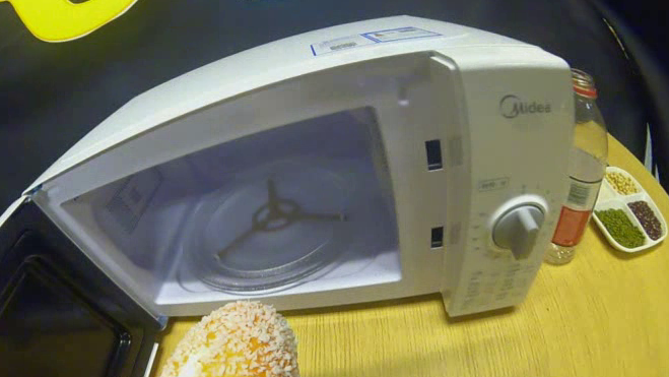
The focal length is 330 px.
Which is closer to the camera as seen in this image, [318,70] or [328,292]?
[318,70]

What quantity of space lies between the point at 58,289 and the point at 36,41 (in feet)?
1.95

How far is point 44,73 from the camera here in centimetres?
42.4

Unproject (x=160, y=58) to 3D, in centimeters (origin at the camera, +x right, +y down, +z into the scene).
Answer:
(-26.4, -27.0, 46.2)

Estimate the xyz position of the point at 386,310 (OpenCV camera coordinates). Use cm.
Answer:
(5.7, 12.9, 29.7)

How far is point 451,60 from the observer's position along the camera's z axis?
14.7 cm

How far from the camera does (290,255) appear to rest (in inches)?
13.00

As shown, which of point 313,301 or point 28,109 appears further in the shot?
point 28,109

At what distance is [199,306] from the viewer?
0.983ft

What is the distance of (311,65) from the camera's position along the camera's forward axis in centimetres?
17.4

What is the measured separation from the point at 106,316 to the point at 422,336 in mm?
307

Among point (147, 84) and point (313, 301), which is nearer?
point (313, 301)

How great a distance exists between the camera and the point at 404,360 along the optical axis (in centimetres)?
24.7

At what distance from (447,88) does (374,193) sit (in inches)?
9.57

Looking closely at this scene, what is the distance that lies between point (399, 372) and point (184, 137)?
26.6cm

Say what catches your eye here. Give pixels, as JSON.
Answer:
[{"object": "wooden table", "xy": [535, 368]}, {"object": "white microwave oven", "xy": [483, 83]}, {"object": "clear bottle", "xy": [580, 175]}]

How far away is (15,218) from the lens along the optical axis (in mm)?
160

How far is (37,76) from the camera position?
42.2 cm
